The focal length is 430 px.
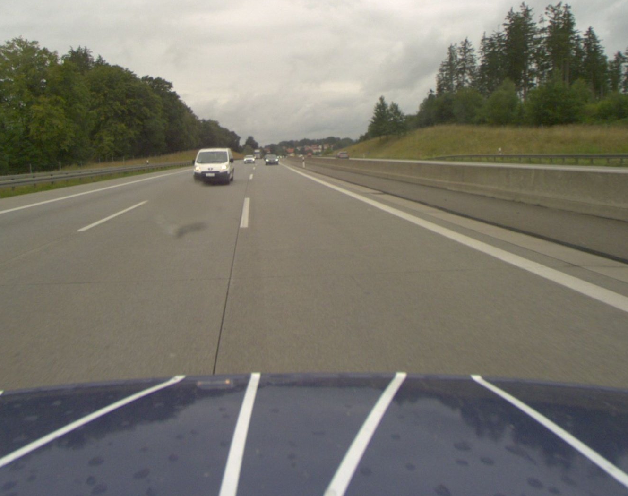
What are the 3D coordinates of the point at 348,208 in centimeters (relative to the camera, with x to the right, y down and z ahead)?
(88, -117, 1245)

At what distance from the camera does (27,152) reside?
46717mm

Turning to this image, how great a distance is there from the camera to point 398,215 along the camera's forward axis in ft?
36.0

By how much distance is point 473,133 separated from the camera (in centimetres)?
6401

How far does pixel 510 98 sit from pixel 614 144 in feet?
126

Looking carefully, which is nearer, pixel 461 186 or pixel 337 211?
pixel 337 211

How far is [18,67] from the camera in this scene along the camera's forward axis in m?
49.0

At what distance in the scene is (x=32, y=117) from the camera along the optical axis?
159 ft

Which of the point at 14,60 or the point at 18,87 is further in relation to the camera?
the point at 14,60

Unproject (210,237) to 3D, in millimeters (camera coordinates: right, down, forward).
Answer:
(-2131, -221, 8617)

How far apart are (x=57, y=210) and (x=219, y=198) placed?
18.2 feet

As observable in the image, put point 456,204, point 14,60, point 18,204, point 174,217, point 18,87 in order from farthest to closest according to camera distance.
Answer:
point 14,60
point 18,87
point 18,204
point 456,204
point 174,217

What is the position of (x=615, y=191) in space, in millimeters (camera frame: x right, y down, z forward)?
(5715, -1187, 9121)

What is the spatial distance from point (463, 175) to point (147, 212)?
10245 millimetres

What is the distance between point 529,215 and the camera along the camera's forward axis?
1088cm

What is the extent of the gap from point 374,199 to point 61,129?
50910mm

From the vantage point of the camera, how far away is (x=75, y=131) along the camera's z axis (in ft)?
173

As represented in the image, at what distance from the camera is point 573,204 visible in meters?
10.1

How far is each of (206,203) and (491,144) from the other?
47.7 meters

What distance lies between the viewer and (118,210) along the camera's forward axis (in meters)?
12.7

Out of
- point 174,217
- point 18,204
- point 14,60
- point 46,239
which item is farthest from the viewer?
point 14,60

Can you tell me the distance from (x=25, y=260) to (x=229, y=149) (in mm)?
17797

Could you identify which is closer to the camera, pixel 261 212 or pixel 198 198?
pixel 261 212
